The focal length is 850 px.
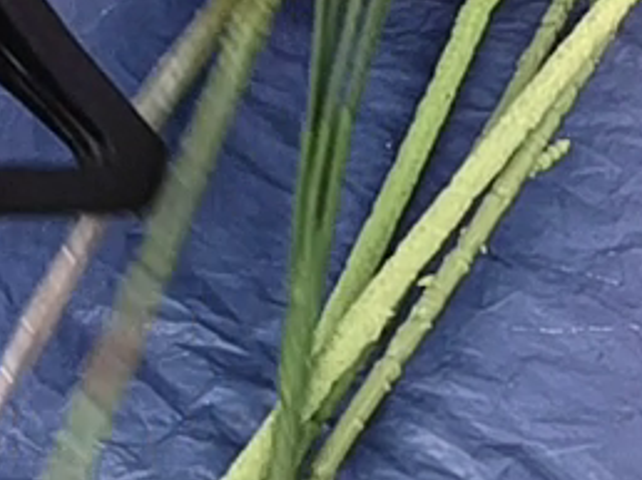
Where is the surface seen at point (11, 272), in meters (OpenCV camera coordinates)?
(-0.075, 0.007, 0.196)

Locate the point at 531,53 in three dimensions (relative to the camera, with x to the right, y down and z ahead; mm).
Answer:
(55, -48, 212)

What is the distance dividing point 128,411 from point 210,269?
39 mm

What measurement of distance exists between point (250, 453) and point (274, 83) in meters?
0.109

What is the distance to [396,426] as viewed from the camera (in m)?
0.166

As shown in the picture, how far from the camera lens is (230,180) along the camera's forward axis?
20.9 cm

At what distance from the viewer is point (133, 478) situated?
166 mm

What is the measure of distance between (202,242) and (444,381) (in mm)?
66

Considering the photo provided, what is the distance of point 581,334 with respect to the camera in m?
0.172

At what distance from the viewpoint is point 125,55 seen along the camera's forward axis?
0.230 meters

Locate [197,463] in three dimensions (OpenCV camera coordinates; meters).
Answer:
(-0.025, 0.045, 0.167)

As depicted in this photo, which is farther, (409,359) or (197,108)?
(197,108)

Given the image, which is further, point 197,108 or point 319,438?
point 197,108

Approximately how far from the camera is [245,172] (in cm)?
21.0

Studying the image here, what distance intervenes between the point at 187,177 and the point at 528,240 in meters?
0.084

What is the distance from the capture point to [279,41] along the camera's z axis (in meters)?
0.234

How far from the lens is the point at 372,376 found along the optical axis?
0.558 feet

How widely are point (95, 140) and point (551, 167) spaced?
4.12 inches

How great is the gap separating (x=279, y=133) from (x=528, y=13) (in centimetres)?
7.5

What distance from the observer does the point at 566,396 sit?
0.165 m
